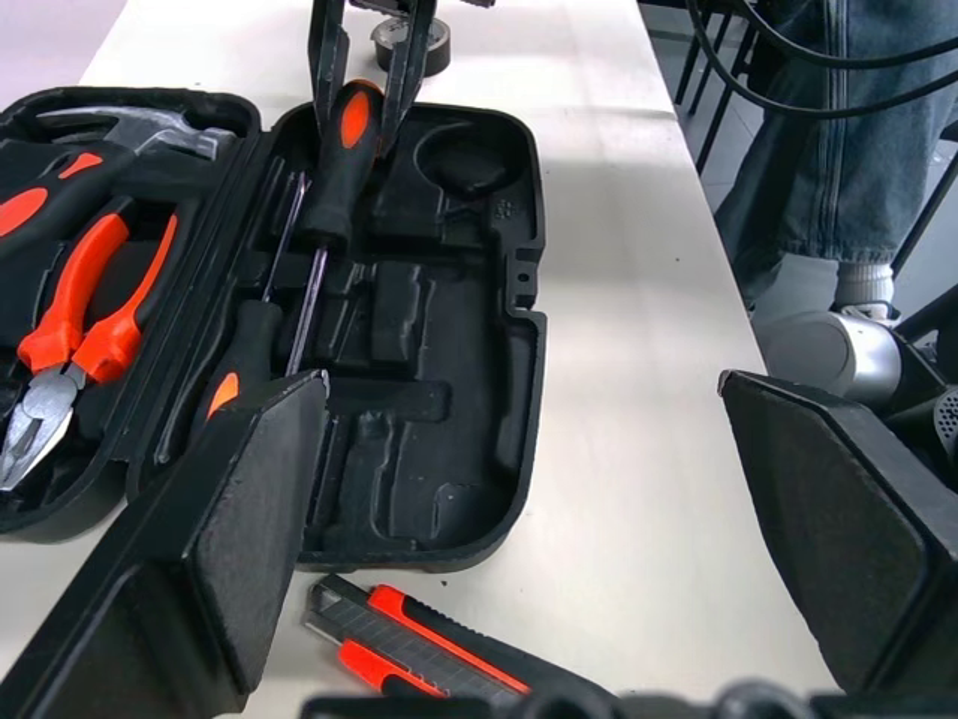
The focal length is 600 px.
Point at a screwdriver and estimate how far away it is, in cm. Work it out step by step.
Position in the image: (354, 128)
Edges: (301, 220), (350, 235)
Size in pixels = sqrt((350 - 301)^2 + (235 - 220)^2) = 51 px
Real size ≈ 2.3 cm
Distance from the camera = focal length * real size / size in pixels = 600 * 2.3 / 51 = 27.1 cm
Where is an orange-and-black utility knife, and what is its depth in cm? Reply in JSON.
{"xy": [407, 650], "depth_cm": 18.3}
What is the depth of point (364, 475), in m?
0.207
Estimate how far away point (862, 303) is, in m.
0.882
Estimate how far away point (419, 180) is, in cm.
28.9
